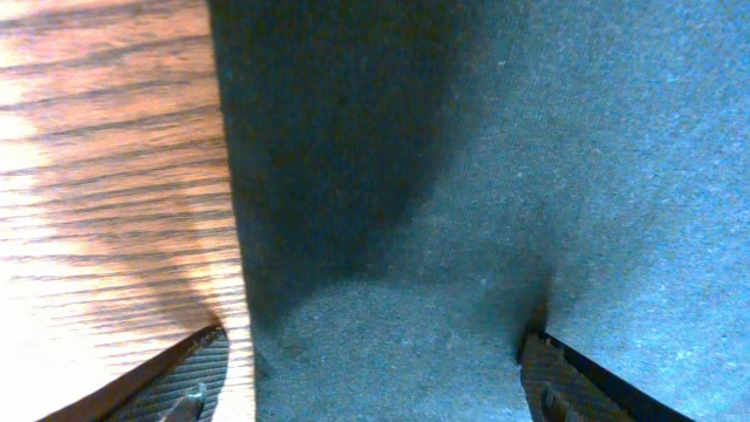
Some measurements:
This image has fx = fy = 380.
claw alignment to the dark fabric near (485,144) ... 0.8 inches to the right, 2.1 inches up
